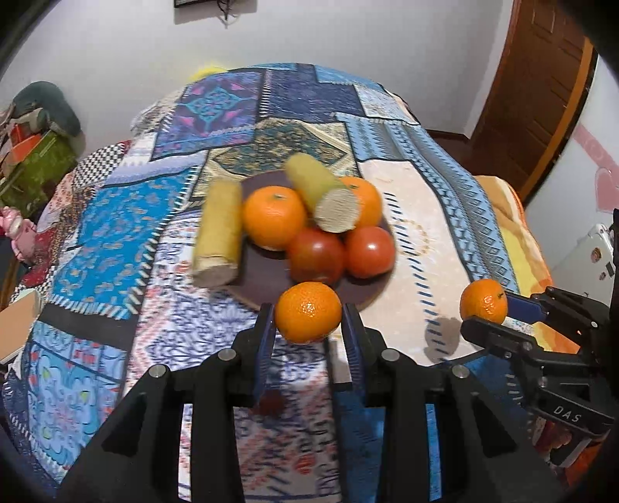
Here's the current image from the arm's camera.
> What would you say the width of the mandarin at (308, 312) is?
Close to 0.034 m.
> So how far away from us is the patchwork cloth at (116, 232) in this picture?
About 0.229 m from the camera.
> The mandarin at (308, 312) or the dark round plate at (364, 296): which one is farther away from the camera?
The farther one is the dark round plate.
